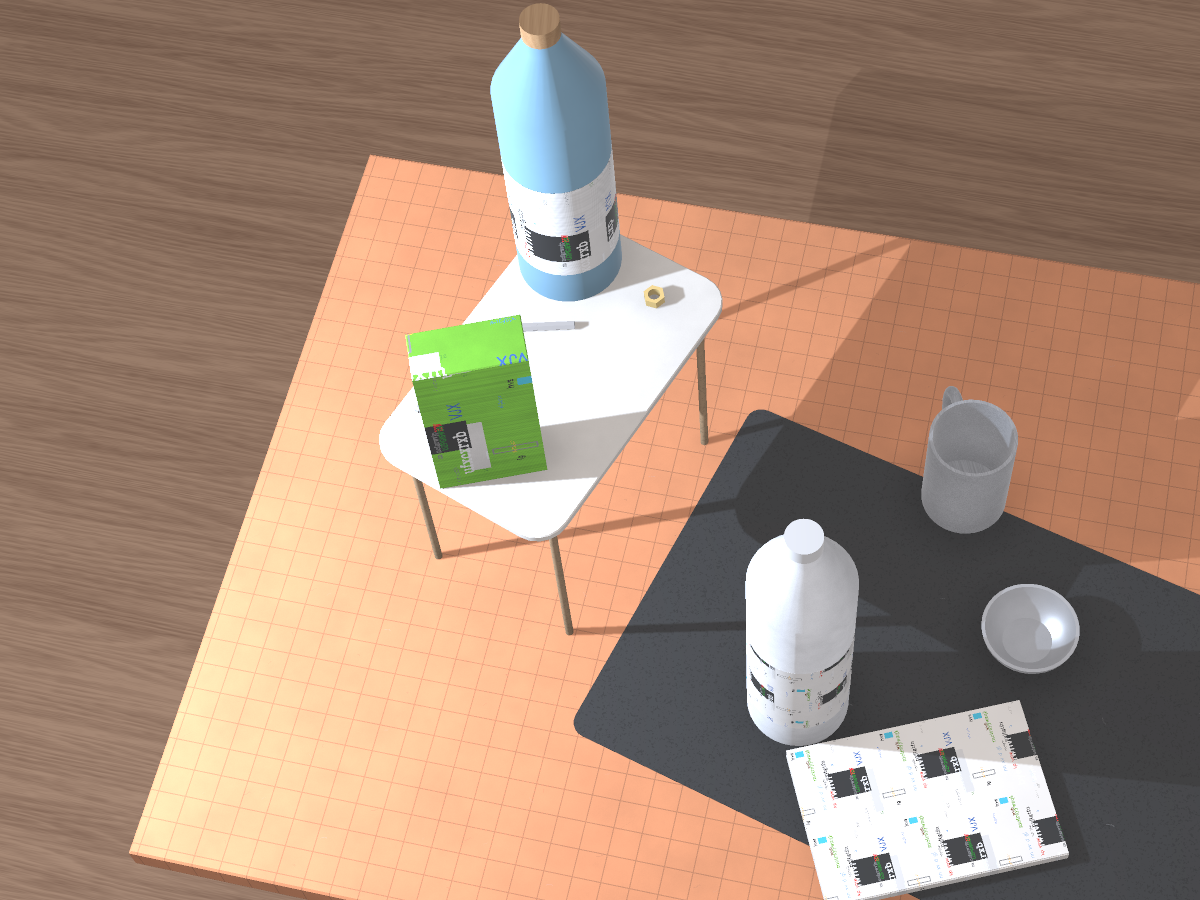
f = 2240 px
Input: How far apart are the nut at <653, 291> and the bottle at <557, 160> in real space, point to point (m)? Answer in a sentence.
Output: The real-world distance between the nut at <653, 291> and the bottle at <557, 160> is approximately 0.2 m.
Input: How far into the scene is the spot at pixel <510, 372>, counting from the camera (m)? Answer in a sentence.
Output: The range from the camera to the spot at pixel <510, 372> is 1.7 m.
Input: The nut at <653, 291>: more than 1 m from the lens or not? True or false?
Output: True.
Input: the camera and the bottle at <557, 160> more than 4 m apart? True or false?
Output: False.
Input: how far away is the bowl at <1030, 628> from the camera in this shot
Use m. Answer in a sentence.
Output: The bowl at <1030, 628> sits 2.0 m from the camera.
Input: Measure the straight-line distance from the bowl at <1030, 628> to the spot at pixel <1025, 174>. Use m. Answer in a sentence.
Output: The vector from the bowl at <1030, 628> to the spot at pixel <1025, 174> has a length of 1.4 m.
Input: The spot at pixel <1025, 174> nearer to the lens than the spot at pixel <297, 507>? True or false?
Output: False.
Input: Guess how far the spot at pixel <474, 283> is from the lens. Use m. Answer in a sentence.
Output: Measured from the camera, the spot at pixel <474, 283> is 2.2 m away.
